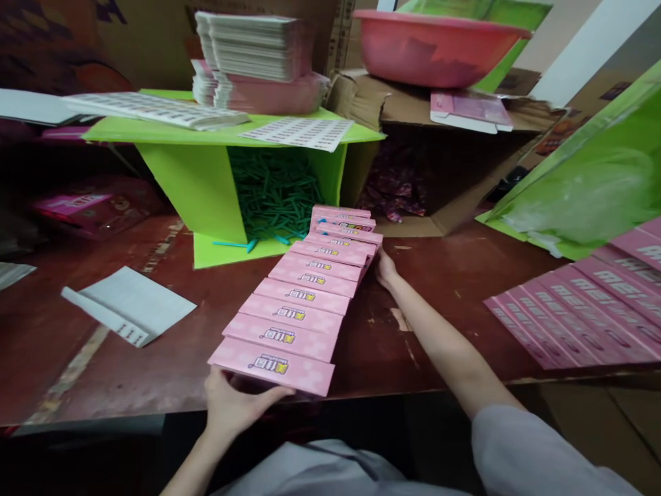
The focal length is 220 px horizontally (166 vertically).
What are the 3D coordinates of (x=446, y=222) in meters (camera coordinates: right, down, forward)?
(0.363, -0.107, 0.689)

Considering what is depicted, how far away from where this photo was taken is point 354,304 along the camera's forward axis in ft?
1.622

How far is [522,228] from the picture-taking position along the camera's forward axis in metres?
0.760

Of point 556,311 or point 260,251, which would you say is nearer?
point 556,311

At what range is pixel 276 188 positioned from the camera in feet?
2.333

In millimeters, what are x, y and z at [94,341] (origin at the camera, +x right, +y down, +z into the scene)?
(-432, 225, 394)

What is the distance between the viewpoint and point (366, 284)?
0.531 m

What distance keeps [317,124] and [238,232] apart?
365 mm

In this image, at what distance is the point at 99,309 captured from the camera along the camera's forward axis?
421mm

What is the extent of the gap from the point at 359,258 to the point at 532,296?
377 millimetres

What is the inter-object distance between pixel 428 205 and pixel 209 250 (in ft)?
2.466

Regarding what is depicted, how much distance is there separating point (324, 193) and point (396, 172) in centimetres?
29.3

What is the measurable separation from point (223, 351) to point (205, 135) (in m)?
0.384

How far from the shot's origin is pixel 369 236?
0.421 metres

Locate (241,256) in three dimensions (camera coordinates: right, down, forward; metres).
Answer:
(-0.234, 0.028, 0.567)

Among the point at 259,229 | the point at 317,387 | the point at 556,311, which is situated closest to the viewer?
the point at 317,387

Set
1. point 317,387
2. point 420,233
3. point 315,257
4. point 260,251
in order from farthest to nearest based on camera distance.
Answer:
point 420,233, point 260,251, point 315,257, point 317,387

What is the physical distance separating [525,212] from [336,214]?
2.457 ft

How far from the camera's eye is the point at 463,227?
0.800m

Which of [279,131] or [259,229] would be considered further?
[259,229]

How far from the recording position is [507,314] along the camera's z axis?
0.495 m

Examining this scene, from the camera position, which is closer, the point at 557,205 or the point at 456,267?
the point at 456,267

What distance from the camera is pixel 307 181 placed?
2.419 feet
